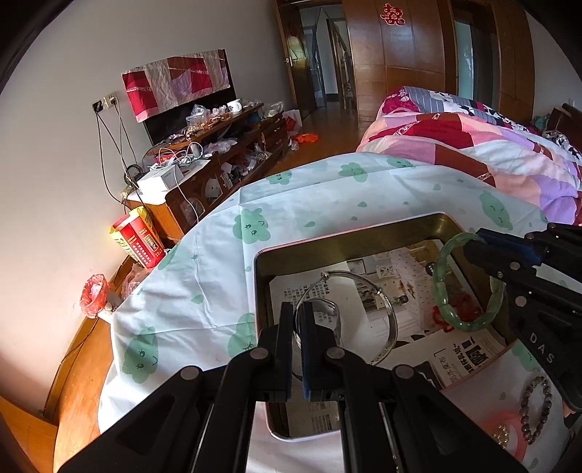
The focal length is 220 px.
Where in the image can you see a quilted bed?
[491, 146]

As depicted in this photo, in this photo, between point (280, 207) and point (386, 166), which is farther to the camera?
point (386, 166)

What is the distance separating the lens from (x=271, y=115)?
1.571m

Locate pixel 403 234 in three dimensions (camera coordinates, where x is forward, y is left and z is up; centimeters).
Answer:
(20.3, -10.9, 1.6)

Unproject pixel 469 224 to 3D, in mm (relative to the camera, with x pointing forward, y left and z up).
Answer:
(223, -228, 34)

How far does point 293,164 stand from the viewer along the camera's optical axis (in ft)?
5.764

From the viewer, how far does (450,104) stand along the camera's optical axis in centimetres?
77.8

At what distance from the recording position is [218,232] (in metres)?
0.276

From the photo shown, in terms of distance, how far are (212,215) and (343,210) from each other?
18.3 centimetres

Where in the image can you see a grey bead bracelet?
(535,408)

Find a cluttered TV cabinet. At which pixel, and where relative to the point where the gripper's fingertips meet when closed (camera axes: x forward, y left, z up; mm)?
(204, 171), offset (939, 472, 455)

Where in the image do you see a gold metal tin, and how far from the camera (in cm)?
(349,238), 19.5 cm

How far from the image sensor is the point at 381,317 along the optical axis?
0.570 feet

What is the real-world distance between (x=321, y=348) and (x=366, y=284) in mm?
131

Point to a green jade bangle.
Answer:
(442,291)

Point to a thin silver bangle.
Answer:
[386, 302]

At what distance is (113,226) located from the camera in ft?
3.236

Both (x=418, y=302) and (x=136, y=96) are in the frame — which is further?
(x=136, y=96)

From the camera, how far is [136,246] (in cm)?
99.6

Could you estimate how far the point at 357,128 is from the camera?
7.807 ft

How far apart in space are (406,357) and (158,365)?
0.701ft

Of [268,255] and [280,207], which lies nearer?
[268,255]

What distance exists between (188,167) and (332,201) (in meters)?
1.010
